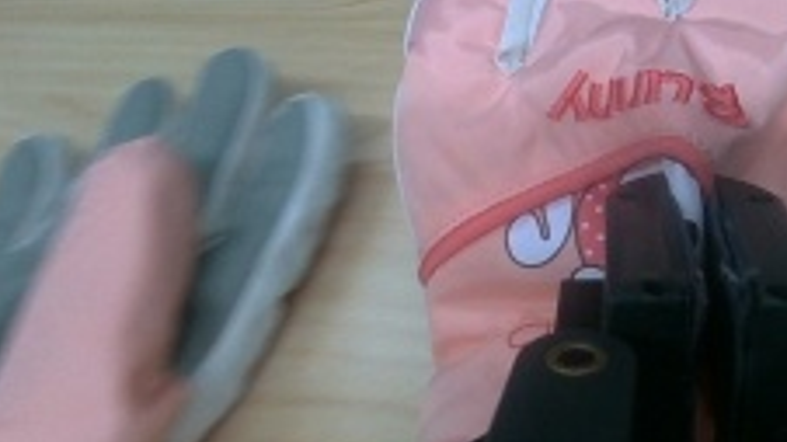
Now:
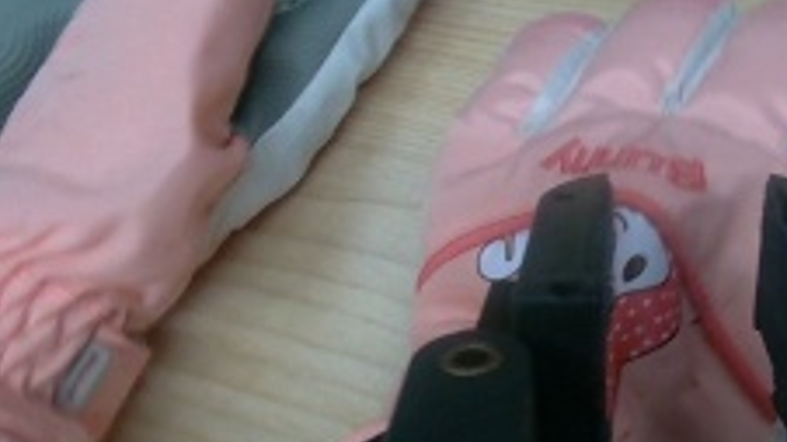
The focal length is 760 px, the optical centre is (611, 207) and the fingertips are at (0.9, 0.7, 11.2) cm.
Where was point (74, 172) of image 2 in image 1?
out of view
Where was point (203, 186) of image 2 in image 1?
[139, 441]
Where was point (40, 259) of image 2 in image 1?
out of view
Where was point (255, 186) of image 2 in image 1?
[198, 412]
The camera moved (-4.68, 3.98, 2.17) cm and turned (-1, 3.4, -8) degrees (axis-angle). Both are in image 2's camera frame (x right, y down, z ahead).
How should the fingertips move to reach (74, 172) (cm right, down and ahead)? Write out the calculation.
Match in image 1: out of view, so can't triangulate
Estimated depth ≈ 14.2 cm
Right of the camera = (x - centre x) · depth / focal length = (74 - 611) · 14.2 / 760 = -10.0 cm
Down from the camera = (y - centre y) · depth / focal length = (172 - 207) · 14.2 / 760 = -0.7 cm
Offset = (right, down, depth) - fingertips = (-10.0, -0.7, 14.2) - (0.9, 0.7, 11.2) = (-10.9, -1.4, 3.0) cm
Between the fingers? no
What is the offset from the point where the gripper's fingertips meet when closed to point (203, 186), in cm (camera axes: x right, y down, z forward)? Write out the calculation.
Match in image 1: (139, 441)
Lens distortion: small
With the camera's turn undone = (139, 441) rotated by (1, -3.4, 8) degrees = (48, 362)
Disparity in y = 362 - 186 = 176 px
Pixels from centre = 362 - 207 = 155 px
Depth = (focal length · move down - pixels from centre · move ahead) / disparity = (760 · 3.98 - 155 · 2.17) / 176 = (3024.8 - 336.35) / 176 = 2688.45 / 176 = 15.3 cm
Right of the camera = (x - centre x) · depth / focal length = (203 - 611) · 15.3 / 760 = -8.2 cm
Down from the camera = (y - centre y) · depth / focal length = (186 - 207) · 15.3 / 760 = -0.4 cm
Offset = (right, down, depth) - fingertips = (-8.2, -0.4, 15.3) - (0.9, 0.7, 11.2) = (-9.1, -1.1, 4.1) cm
Between the fingers? no
